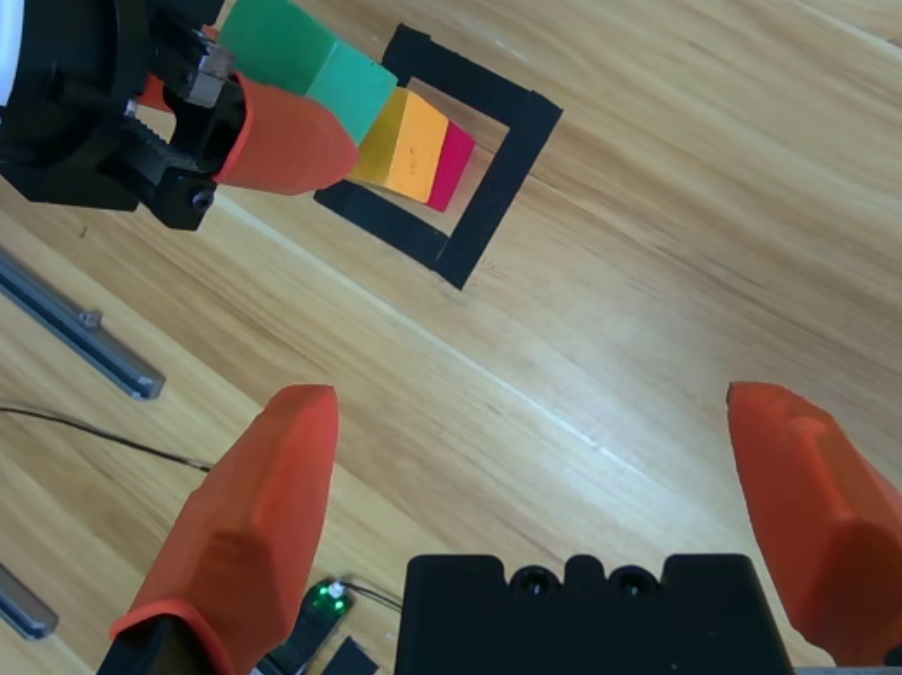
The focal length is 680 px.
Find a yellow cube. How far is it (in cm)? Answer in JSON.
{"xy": [400, 147], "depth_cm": 27.2}
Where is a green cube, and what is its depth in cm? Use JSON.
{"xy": [283, 47], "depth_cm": 21.1}
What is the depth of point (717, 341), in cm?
31.5
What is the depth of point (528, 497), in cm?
34.7
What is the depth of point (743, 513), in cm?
31.6
